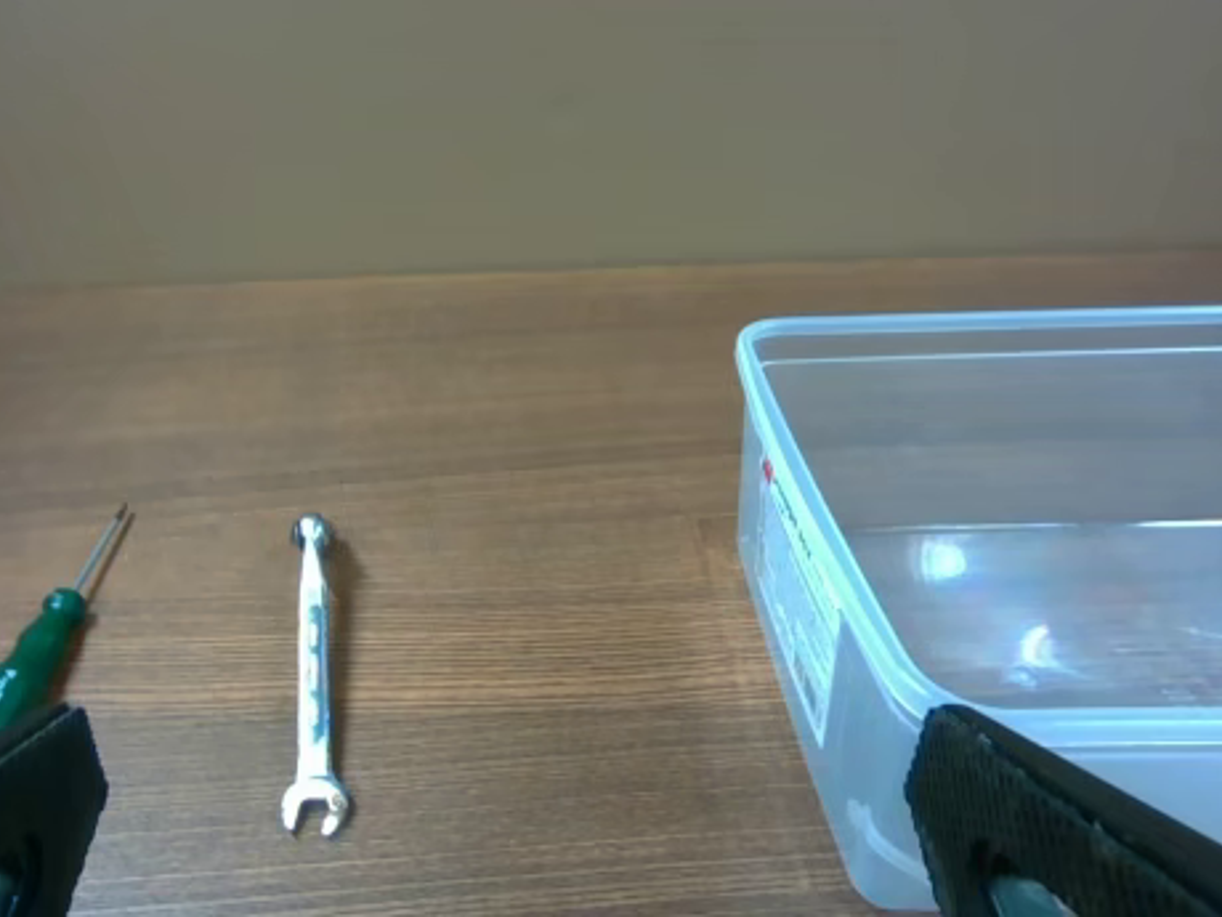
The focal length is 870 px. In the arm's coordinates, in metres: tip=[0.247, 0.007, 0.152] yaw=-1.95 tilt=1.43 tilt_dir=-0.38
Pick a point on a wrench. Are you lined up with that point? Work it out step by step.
Wrench: at (317, 785)
Spot straight below the gripper: below the image
Error right in the image ≈ -0.066 m
Error up in the image ≈ 0.103 m
Image right, in the arm's axes = (cos(yaw), sin(yaw)) = (cos(-1.95), sin(-1.95)) = (-0.370, -0.929)
Image up, in the arm's axes = (-sin(yaw), cos(yaw)) = (0.929, -0.370)
Move = error right × image right + error up × image up = -0.066 × (-0.370, -0.929) + 0.103 × (0.929, -0.370) = (0.120, 0.023) m
Target = tip + move = (0.247, 0.007) + (0.120, 0.023) = (0.367, 0.030) m
Length of the move = √(0.120² + 0.023²) = 0.122 m
Lined up (within 0.02 m)? 0.122 ≥ 0.02, so no
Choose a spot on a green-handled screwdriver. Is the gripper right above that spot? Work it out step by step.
Green-handled screwdriver: at (17, 687)
Spot straight below the gripper: below the image
Error right in the image ≈ -0.175 m
Error up in the image ≈ 0.138 m
Image right, in the arm's axes = (cos(yaw), sin(yaw)) = (cos(-1.95), sin(-1.95)) = (-0.370, -0.929)
Image up, in the arm's axes = (-sin(yaw), cos(yaw)) = (0.929, -0.370)
Move = error right × image right + error up × image up = -0.175 × (-0.370, -0.929) + 0.138 × (0.929, -0.370) = (0.193, 0.112) m
Target = tip + move = (0.247, 0.007) + (0.193, 0.112) = (0.440, 0.119) m
Length of the move = √(0.193² + 0.112²) = 0.223 m
Lined up (within 0.02 m)? 0.223 ≥ 0.02, so no
